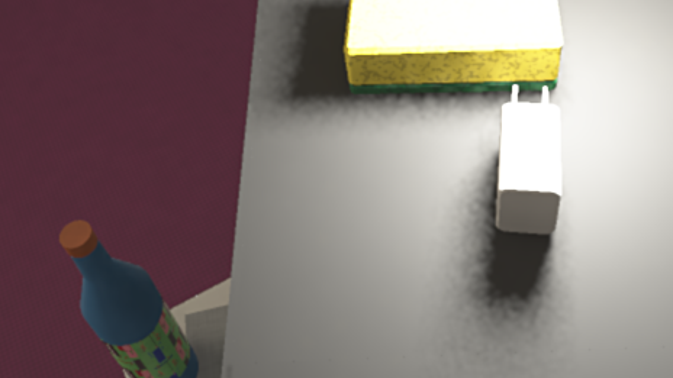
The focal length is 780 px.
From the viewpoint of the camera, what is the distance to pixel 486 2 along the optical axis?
0.369 m

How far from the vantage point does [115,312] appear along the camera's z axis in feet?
2.529

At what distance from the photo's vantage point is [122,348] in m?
0.814

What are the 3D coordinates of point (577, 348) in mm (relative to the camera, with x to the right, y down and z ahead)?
(88, 58, 297)

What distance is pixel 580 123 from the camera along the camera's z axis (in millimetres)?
358

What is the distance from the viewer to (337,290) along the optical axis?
1.059 ft

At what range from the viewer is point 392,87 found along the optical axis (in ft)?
1.241

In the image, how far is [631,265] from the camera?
314 millimetres

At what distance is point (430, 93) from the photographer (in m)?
0.380

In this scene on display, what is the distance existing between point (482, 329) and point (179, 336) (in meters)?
0.628

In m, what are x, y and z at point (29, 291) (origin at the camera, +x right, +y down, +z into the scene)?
(-0.810, 0.271, 2.062)

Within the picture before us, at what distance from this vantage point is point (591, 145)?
1.149 feet

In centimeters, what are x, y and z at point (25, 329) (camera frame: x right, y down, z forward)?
(-79.2, 35.7, 199.7)
